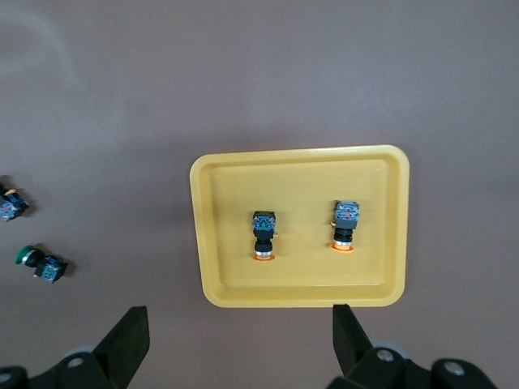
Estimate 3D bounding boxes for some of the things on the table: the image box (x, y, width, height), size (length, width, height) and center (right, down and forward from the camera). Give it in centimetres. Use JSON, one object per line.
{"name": "yellow tray", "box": [191, 145, 219, 162], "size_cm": [32.9, 26.0, 2.5], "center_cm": [6.4, 5.9, 50.9]}

